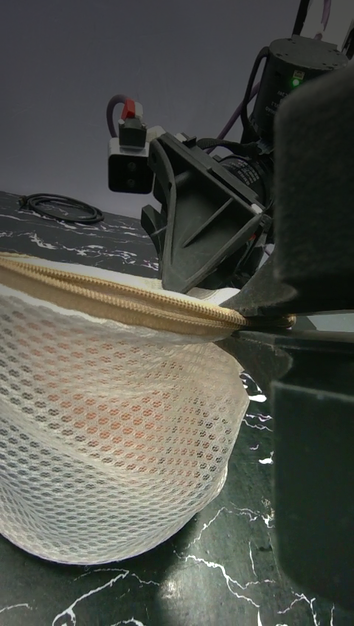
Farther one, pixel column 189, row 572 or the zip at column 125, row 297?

pixel column 189, row 572

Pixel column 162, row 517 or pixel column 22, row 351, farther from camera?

pixel column 162, row 517

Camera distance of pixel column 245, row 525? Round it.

19 cm

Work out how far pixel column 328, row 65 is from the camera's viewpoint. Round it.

21 cm

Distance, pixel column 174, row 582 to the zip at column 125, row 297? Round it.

16 cm

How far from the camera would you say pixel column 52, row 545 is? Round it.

15 cm

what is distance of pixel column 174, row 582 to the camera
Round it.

16 cm

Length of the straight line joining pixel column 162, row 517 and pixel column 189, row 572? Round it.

5 cm

